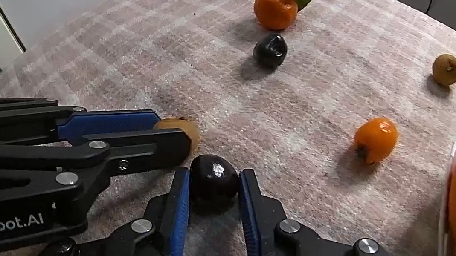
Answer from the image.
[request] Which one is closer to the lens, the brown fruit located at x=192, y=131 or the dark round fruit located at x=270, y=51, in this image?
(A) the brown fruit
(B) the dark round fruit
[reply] A
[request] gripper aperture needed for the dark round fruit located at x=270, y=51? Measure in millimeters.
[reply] 26 mm
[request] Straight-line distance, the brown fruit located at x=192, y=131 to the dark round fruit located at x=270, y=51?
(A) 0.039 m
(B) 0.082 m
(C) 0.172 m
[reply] B
